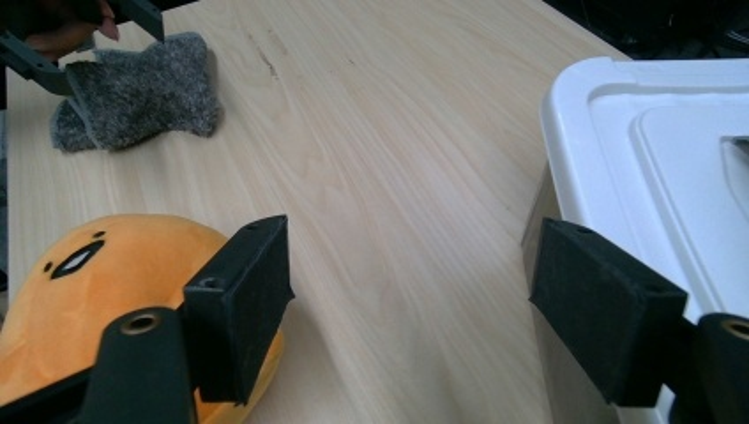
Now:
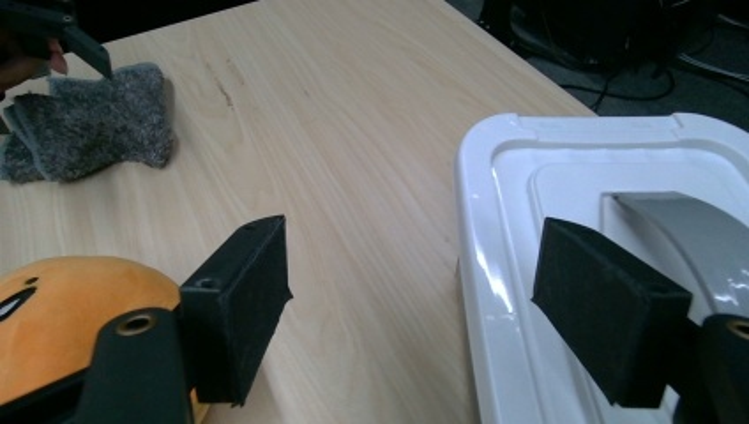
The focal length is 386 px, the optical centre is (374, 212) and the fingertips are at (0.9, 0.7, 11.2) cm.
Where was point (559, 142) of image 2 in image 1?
[661, 86]
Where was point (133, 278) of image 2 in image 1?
[196, 235]
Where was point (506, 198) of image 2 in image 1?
[607, 145]
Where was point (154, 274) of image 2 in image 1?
[215, 234]
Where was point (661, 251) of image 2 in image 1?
out of view
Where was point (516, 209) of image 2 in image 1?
[620, 157]
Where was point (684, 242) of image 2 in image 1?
out of view
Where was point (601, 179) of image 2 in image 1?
[718, 123]
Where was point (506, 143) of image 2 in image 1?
[602, 88]
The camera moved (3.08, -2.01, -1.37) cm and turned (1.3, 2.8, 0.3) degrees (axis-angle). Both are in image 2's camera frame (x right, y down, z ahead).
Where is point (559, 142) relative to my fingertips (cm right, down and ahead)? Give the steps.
Same point in image 1: (661, 86)
Lens distortion: small
Corrected for the turn = (661, 86) rotated by (-1.3, -2.8, -0.3) degrees = (630, 98)
Shift in x = 630 - 559 = 71 px
Pixels from centre = 630 - 374 = 256 px
Depth = (focal length * move right - pixels from centre * move ahead) / shift = (386 * 3.08 - 256 * (-1.37)) / 71 = (1188.88 - (-350.72)) / 71 = 1539.6 / 71 = 21.7 cm
Right of the camera = (x - centre x) * depth / focal length = (559 - 374) * 21.7 / 386 = 10.4 cm
Down from the camera = (y - centre y) * depth / focal length = (142 - 212) * 21.7 / 386 = -3.9 cm
Offset = (right, down, depth) - fingertips = (10.4, -3.9, 21.7) - (0.9, 0.7, 11.2) = (9.5, -4.6, 10.5) cm
Would the fingertips close on that exact spot? no
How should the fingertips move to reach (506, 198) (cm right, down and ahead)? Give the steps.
Same point in image 1: (607, 145)
Lens distortion: small
Corrected for the turn = (607, 145) rotated by (-1.3, -2.8, -0.3) degrees = (581, 155)
Shift in x = 581 - 506 = 75 px
Pixels from centre = 581 - 374 = 207 px
Depth = (focal length * move right - pixels from centre * move ahead) / shift = (386 * 3.08 - 207 * (-1.37)) / 75 = (1188.88 - (-283.59)) / 75 = 1472.47 / 75 = 19.6 cm
Right of the camera = (x - centre x) * depth / focal length = (506 - 374) * 19.6 / 386 = 6.7 cm
Down from the camera = (y - centre y) * depth / focal length = (198 - 212) * 19.6 / 386 = -0.7 cm
Offset = (right, down, depth) - fingertips = (6.7, -0.7, 19.6) - (0.9, 0.7, 11.2) = (5.8, -1.4, 8.4) cm
Would the fingertips close on that exact spot? no
